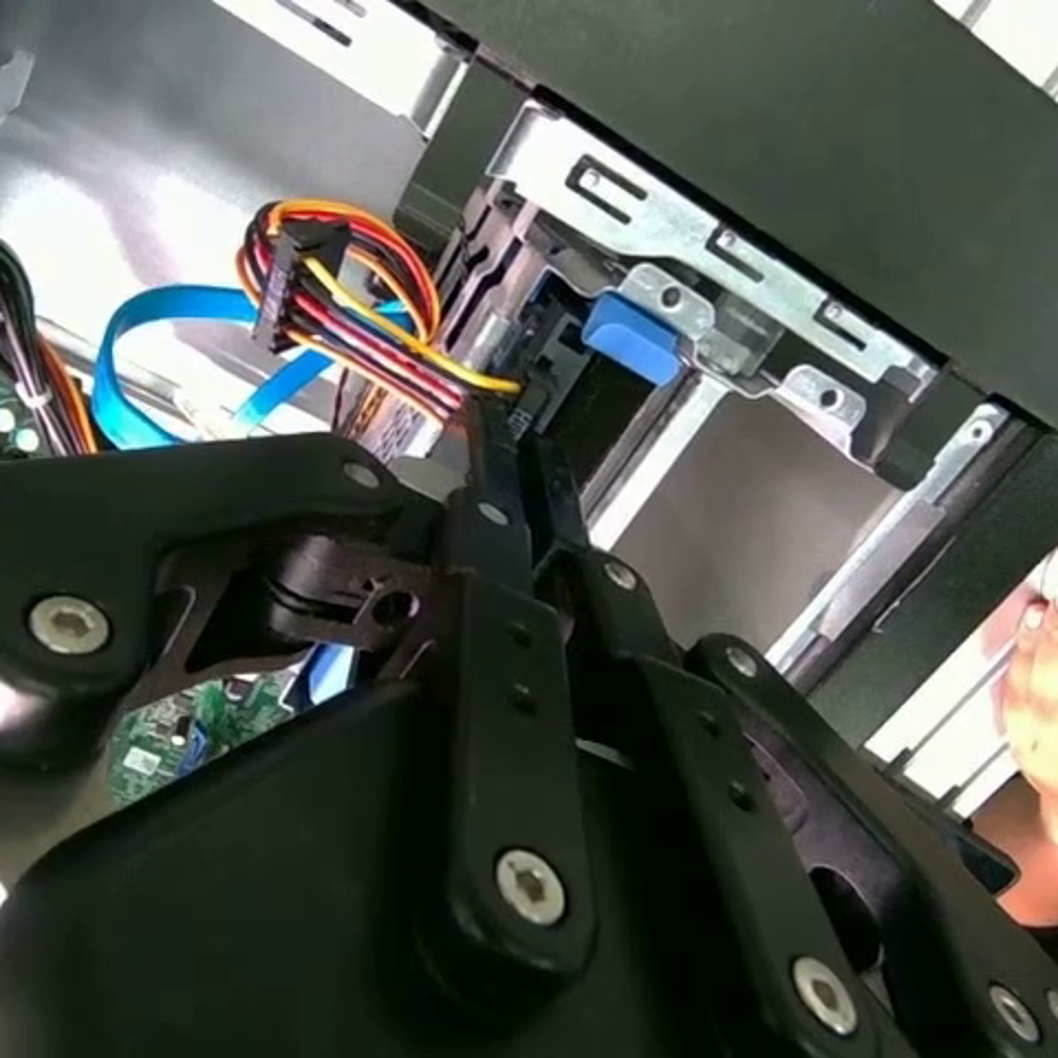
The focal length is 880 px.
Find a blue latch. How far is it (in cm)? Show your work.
Position in the image: (629, 331)
Edge pixels: (590, 313), (682, 365)
Size in pixels = sqrt((682 - 590)**2 + (365 - 313)**2) = 106 px
True size ~ 1.8 cm
Distance from the camera = focal length * true size / size in pixels = 880 * 1.8 / 106 = 14.9 cm
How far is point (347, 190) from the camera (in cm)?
28.5
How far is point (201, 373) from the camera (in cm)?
30.6
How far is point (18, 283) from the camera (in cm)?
22.7
